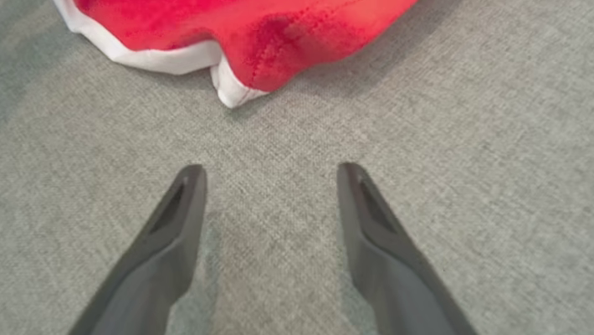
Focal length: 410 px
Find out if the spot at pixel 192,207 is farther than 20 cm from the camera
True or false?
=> False.
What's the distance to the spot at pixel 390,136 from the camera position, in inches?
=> Somewhere near 5.1 in.
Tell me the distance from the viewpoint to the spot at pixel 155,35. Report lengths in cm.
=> 14.3 cm from the camera.
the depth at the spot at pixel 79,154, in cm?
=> That's 13.4 cm.
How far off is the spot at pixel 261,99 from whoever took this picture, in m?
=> It's 0.139 m away.
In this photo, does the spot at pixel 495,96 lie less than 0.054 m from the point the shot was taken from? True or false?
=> False.
